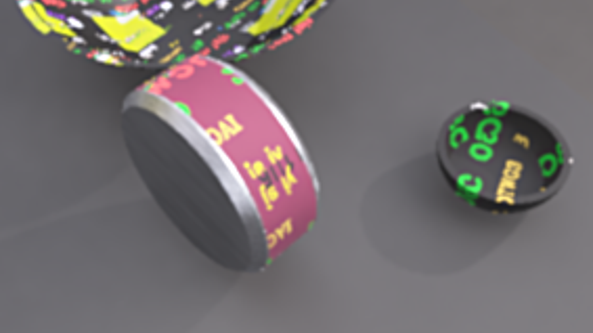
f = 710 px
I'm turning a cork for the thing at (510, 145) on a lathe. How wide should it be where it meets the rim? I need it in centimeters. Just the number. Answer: 5.2
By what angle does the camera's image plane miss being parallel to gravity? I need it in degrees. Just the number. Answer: 51
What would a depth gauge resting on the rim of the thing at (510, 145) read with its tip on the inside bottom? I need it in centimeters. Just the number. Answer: 1.4
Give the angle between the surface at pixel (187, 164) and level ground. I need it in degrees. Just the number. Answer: 90
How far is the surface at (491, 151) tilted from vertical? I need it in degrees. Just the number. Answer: 90
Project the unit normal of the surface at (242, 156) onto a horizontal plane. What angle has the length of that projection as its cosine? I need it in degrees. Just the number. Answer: 54
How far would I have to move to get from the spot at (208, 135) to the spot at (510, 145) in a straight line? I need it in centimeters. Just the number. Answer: 16.6
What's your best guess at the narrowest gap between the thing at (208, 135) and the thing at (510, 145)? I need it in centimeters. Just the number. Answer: 6.8
